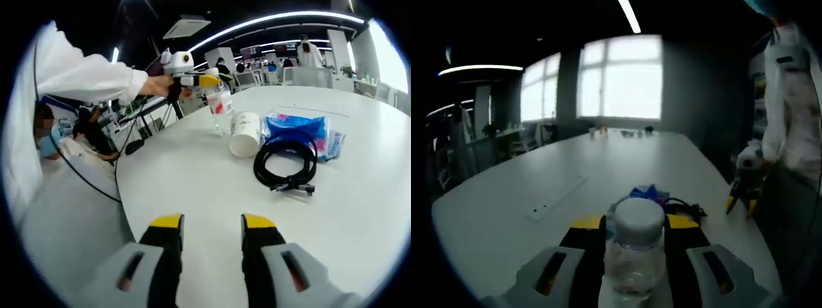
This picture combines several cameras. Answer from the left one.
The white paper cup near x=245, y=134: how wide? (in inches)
2 in
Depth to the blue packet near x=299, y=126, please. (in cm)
21 cm
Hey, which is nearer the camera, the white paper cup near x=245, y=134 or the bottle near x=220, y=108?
the white paper cup
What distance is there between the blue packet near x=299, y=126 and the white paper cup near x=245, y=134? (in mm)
107 mm
